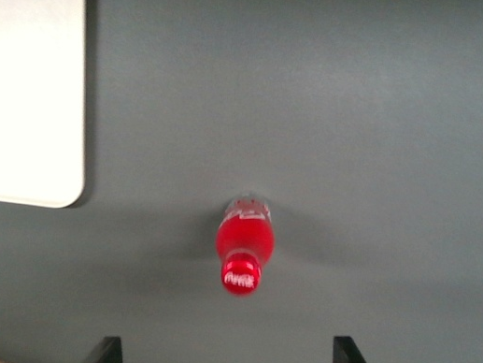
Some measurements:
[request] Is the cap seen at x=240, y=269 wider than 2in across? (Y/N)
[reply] N.
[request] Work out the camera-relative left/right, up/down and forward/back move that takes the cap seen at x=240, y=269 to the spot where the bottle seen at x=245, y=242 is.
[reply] Right 0.1in, then up 0.6in, then forward 1.4in.
